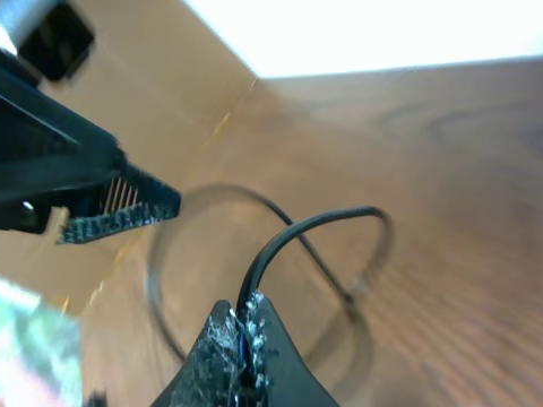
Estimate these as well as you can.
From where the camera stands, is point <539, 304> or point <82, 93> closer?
point <539, 304>
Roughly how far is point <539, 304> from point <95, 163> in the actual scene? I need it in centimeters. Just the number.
33.1
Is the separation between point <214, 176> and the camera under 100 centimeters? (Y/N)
Y
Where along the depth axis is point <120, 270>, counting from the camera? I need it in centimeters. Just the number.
90.8
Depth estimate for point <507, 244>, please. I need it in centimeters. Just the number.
34.0
